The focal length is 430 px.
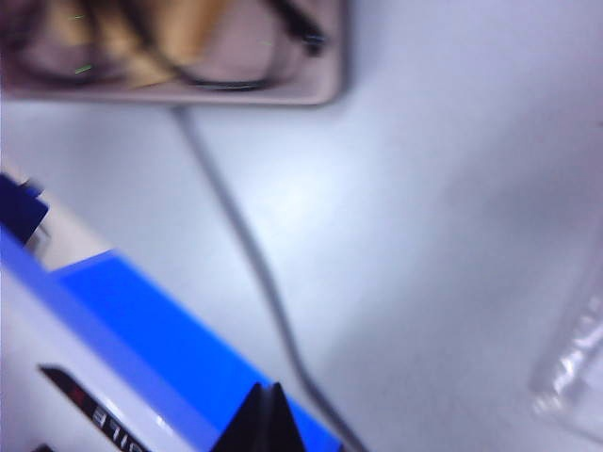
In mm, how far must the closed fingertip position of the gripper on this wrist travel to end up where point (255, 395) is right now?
6

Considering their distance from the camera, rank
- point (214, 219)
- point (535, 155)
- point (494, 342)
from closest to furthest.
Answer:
point (535, 155) → point (494, 342) → point (214, 219)

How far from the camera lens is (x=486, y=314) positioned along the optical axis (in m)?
0.150

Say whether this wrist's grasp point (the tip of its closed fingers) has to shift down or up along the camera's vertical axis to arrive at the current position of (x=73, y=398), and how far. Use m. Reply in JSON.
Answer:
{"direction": "down", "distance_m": 0.081}

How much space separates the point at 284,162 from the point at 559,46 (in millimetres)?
92

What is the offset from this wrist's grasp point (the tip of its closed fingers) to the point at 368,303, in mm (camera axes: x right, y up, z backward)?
(33, 6, -74)

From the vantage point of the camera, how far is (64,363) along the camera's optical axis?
28.3cm

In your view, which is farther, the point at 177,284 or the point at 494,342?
the point at 177,284

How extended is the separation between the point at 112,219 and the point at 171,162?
2.23 inches

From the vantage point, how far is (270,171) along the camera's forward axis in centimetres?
16.6

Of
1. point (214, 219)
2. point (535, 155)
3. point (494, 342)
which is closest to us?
point (535, 155)

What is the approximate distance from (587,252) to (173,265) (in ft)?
0.561

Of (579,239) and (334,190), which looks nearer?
(579,239)

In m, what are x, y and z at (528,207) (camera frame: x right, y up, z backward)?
(0.067, 0.005, -0.130)

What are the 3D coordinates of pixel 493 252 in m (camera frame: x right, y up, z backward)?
(0.061, -0.009, -0.140)

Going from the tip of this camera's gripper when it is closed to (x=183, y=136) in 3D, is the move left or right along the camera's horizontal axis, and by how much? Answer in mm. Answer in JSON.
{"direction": "left", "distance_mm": 42}

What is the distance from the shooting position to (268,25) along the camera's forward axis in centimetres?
13.3

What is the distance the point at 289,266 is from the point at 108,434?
20.4 cm

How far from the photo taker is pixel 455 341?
6.28 inches

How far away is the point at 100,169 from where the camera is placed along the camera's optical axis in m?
0.208

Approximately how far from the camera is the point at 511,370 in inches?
6.07

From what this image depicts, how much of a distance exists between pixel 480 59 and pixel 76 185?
0.195m

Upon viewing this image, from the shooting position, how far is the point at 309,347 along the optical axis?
0.632 ft

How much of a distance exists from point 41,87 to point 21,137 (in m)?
0.068

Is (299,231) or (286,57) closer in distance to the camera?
(286,57)

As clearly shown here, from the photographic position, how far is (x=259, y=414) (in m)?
0.085

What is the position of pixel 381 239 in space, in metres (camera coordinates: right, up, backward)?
(0.027, -0.006, -0.156)
